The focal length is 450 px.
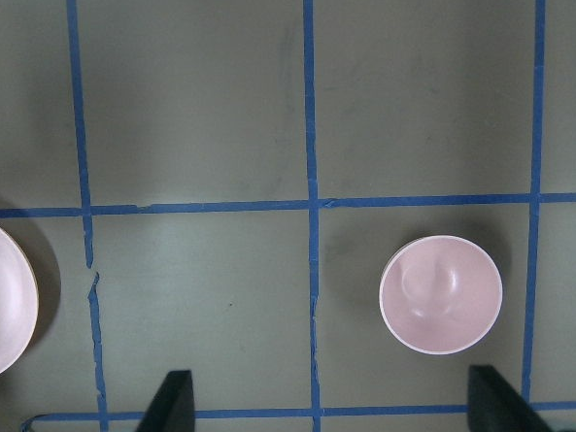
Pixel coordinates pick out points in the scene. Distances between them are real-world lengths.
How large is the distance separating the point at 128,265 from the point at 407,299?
304 mm

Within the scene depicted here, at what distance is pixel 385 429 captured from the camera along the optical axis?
0.512 m

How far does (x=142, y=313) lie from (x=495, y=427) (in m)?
0.435

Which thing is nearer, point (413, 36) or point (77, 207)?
point (413, 36)

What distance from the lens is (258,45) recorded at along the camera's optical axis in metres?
0.457

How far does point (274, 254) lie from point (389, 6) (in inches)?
11.00

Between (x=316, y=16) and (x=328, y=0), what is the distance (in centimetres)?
2.0

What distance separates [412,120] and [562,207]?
186 mm

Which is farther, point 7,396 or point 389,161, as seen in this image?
point 7,396

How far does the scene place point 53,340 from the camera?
1.653ft

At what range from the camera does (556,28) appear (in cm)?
44.8

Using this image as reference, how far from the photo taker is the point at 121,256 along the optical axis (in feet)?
1.607

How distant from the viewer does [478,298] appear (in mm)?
461

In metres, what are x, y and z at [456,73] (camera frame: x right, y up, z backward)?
(0.171, 0.145, -0.457)

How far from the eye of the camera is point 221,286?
19.38 inches

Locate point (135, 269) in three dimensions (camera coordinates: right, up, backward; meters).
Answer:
(-0.165, -0.058, -0.492)

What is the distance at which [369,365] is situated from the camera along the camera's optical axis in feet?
1.649

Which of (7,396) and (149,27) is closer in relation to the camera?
(149,27)

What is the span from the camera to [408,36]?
45.3cm

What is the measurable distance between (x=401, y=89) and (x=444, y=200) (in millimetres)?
124

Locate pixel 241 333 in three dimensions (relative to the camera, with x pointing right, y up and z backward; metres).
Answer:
(-0.051, -0.130, -0.499)
